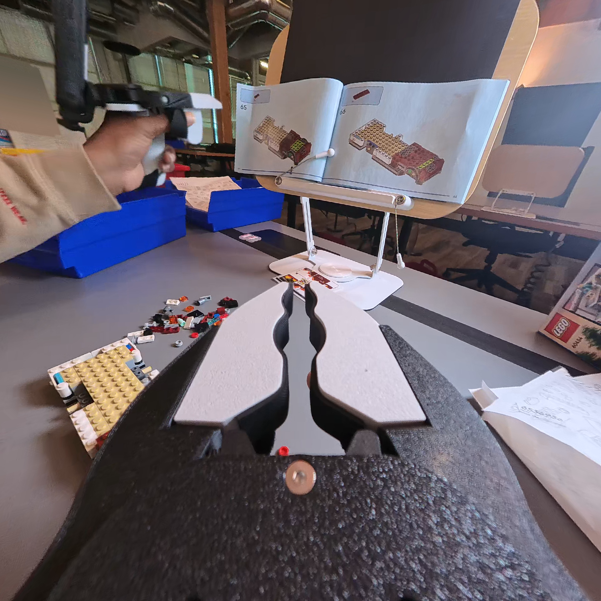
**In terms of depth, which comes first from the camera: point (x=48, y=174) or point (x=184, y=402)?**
Point (x=184, y=402).

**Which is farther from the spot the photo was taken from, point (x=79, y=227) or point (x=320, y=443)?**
Point (x=79, y=227).

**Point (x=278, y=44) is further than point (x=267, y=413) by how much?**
Approx. 0.318 m.

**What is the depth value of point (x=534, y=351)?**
Approx. 0.331 m.

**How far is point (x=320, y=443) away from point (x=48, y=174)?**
Approx. 0.392 m.

